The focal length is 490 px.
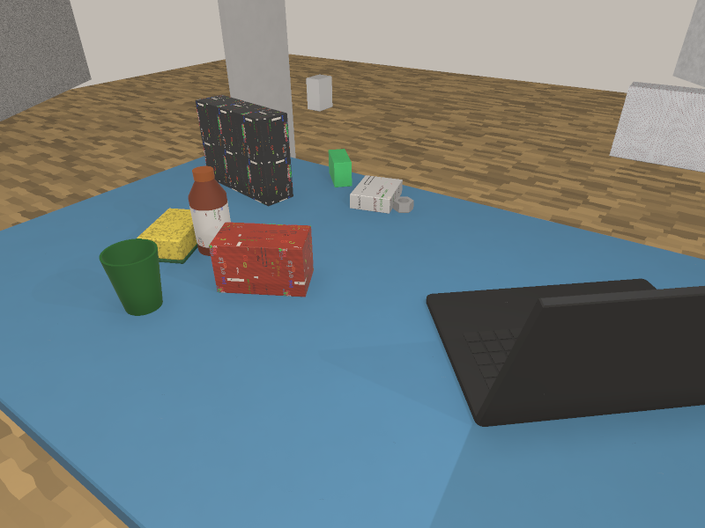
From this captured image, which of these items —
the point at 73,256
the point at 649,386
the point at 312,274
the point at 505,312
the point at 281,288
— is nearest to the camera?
the point at 649,386

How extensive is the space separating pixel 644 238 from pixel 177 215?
80.07 inches

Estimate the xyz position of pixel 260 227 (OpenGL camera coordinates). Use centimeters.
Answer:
(-12.7, 5.0, -66.8)

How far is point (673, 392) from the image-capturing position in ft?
1.513

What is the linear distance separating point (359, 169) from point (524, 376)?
2496 mm

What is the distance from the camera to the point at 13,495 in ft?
3.610

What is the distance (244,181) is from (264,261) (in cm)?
34.2

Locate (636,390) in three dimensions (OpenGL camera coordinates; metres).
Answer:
(0.261, -0.116, -0.446)

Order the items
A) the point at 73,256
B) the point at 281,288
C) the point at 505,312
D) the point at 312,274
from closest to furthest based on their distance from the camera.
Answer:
the point at 505,312
the point at 281,288
the point at 312,274
the point at 73,256

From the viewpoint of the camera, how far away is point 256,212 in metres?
0.879

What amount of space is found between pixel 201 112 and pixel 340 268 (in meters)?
0.461

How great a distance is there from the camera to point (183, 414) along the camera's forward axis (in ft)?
1.604

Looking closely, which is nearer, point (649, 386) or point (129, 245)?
point (649, 386)

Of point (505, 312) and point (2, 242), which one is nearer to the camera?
point (505, 312)

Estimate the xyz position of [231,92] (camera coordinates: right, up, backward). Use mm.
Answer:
(-518, 733, -2077)

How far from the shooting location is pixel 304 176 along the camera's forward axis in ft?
3.364

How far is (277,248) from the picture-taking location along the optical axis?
0.620 metres

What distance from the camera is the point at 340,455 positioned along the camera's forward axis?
1.467 feet

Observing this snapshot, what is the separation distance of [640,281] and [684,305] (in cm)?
36.2

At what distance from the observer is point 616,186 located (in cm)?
258.4

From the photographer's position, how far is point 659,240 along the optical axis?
2.082 meters

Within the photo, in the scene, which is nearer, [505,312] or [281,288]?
[505,312]

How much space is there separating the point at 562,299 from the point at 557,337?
4.2 centimetres
